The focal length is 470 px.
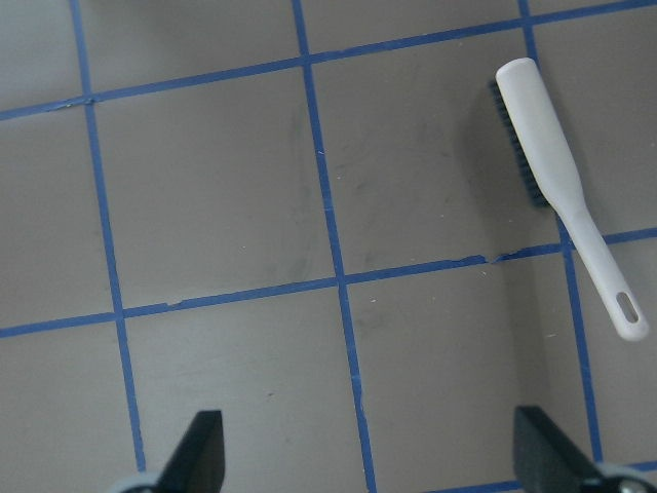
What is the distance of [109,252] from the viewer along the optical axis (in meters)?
0.518

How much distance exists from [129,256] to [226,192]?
0.416 ft

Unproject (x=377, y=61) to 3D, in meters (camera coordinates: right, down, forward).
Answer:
(0.045, -0.194, 0.504)

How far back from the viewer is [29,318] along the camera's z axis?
0.522 metres

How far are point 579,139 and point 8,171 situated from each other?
61.8 centimetres

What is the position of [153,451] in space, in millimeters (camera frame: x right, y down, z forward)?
(-198, 227, 517)

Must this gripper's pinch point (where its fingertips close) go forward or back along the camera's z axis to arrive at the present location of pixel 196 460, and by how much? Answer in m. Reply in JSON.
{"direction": "back", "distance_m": 0.044}

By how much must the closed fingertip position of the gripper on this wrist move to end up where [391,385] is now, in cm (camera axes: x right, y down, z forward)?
(5.0, 9.1, 34.5)

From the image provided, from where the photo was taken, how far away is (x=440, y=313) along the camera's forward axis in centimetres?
50.2

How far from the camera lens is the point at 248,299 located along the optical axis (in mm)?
512

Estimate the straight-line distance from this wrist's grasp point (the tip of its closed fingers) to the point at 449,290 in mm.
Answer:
360

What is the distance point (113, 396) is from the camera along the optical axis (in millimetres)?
518

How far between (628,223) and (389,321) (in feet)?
0.885

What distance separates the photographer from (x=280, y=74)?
1.671ft

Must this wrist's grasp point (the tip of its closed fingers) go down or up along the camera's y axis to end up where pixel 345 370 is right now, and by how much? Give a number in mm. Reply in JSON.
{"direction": "down", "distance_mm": 76}

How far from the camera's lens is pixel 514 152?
1.632ft

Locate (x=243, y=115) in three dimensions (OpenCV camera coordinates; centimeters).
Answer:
(-9.8, -13.8, 51.1)

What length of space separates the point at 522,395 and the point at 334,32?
43.4 cm

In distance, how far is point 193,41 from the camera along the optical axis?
0.513 meters

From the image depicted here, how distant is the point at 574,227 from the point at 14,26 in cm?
62.6

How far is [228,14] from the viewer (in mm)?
511

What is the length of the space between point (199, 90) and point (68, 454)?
425 mm
